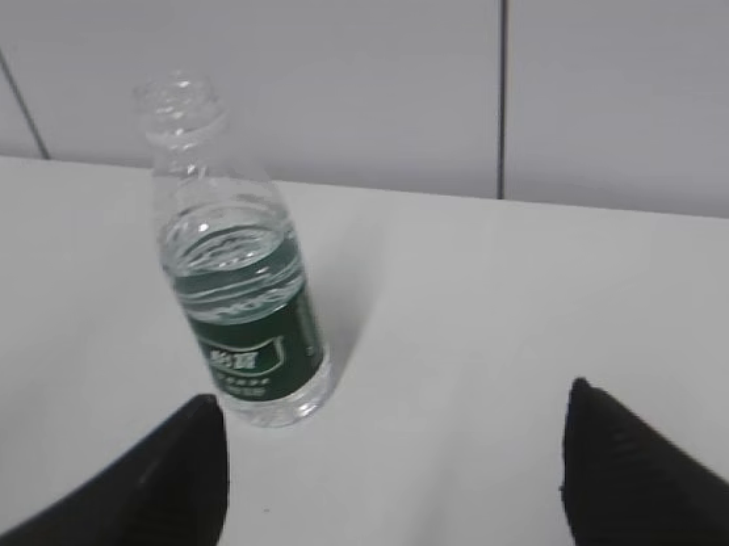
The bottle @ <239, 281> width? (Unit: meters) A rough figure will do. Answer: 0.06
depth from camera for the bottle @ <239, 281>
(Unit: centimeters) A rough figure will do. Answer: 27
